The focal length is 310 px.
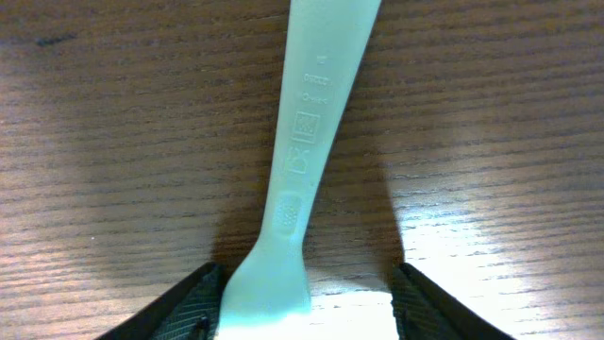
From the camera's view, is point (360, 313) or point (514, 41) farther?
point (360, 313)

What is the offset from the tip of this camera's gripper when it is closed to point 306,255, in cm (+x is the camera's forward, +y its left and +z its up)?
(-0.2, -0.2, 0.8)

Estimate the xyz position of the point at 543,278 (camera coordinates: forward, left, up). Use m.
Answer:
(0.095, -0.075, -0.034)

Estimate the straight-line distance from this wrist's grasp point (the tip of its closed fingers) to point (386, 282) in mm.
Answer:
27

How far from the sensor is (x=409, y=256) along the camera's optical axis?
0.093 m

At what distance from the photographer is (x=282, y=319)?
0.084m

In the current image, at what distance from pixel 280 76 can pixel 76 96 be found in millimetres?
55

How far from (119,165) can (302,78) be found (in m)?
0.058

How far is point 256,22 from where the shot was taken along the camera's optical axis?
0.076 m

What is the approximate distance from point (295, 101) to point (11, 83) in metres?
0.077

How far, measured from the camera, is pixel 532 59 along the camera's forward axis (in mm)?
78

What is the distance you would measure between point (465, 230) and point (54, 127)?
0.398ft

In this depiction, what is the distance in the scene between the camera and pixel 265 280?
8.3 centimetres

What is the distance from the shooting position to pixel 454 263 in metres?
0.094

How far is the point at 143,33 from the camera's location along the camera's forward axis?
0.253 ft

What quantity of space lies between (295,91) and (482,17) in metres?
0.050

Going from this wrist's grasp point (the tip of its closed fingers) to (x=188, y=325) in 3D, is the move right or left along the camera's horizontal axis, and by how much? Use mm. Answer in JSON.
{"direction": "left", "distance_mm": 28}

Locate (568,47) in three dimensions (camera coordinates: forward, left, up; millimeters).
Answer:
(77, -67, 31)

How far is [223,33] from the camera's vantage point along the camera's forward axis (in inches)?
3.01

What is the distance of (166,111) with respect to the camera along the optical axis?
8.2 centimetres

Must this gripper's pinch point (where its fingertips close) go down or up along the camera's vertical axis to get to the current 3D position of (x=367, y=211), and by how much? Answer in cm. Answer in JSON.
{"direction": "up", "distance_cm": 2.2}

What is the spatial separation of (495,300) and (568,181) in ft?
0.139

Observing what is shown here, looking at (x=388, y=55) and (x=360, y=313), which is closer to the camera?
(x=388, y=55)

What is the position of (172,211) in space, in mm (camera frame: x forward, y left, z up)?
(90, 39, -12)
